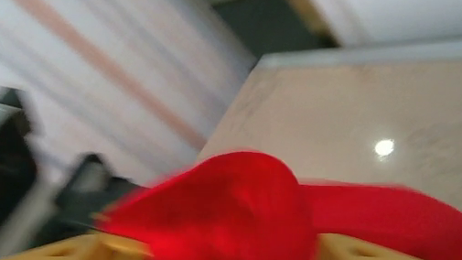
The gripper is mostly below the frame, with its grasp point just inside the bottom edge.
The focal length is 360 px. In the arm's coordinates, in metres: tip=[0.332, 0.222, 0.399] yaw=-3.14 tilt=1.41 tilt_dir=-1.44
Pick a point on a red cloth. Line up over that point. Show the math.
Red cloth: pixel (231, 228)
Where the gripper would land: below the picture
Error right in the picture ≈ 0.001 m
Error up in the picture ≈ 0.011 m
Picture right, in the arm's axes = (cos(yaw), sin(yaw)) = (cos(-3.14), sin(-3.14)) = (-1.000, -0.002)
Picture up, in the arm's axes = (-sin(yaw), cos(yaw)) = (0.002, -1.000)
Move = error right × picture right + error up × picture up = 0.001 × (-1.000, -0.002) + 0.011 × (0.002, -1.000) = (-0.001, -0.011) m
Goal = tip + move = (0.332, 0.222) + (-0.001, -0.011) = (0.331, 0.211) m
Distance to move = √((-0.001)² + (-0.011)²) = 0.011 m
Lined up already (within 0.02 m)? 0.011 < 0.02, so yes
